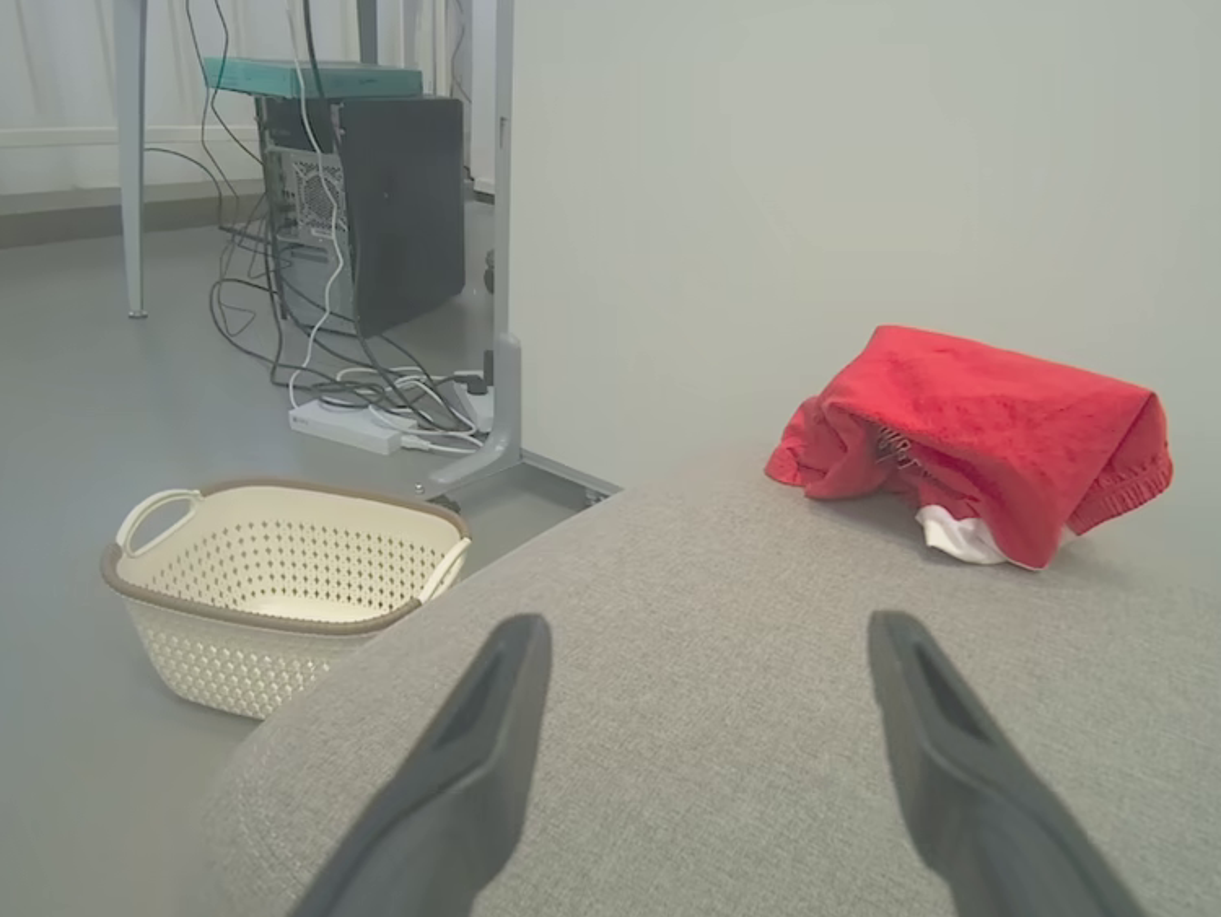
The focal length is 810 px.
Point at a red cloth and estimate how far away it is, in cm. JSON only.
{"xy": [1023, 443], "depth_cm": 40.1}
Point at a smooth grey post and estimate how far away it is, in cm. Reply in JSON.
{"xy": [126, 52], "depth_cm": 141.3}
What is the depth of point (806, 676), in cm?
34.5
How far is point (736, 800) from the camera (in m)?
0.29
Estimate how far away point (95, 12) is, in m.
2.02
